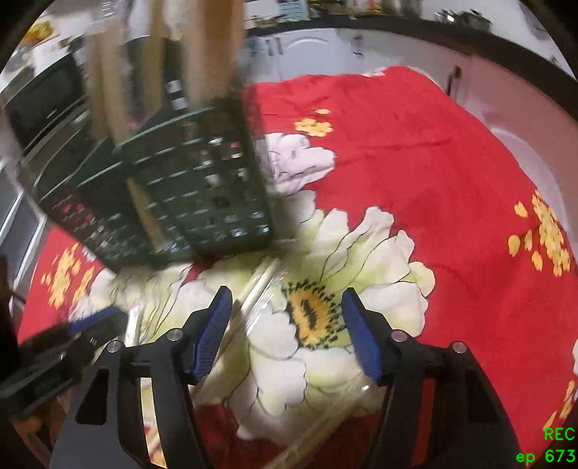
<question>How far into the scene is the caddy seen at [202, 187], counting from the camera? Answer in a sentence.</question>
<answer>It's roughly 10.2 centimetres from the lens.</answer>
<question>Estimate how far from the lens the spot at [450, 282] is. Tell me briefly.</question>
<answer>About 10.7 centimetres from the camera.</answer>
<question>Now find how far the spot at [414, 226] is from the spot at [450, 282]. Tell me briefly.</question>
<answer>Roughly 4.7 centimetres in a straight line.</answer>
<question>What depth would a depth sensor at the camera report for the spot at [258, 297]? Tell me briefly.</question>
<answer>Looks like 12.9 centimetres.</answer>
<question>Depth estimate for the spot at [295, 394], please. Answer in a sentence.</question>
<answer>I'd estimate 9.4 centimetres.</answer>
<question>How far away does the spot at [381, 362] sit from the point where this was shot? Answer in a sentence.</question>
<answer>I'd estimate 6.4 centimetres.</answer>
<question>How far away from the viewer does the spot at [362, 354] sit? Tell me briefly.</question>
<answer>Looks like 8.1 centimetres.</answer>
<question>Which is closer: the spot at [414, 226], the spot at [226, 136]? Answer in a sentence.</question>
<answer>The spot at [226, 136] is closest.</answer>
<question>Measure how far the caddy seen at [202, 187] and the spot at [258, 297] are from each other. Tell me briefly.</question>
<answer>About 7.1 centimetres, straight-line.</answer>
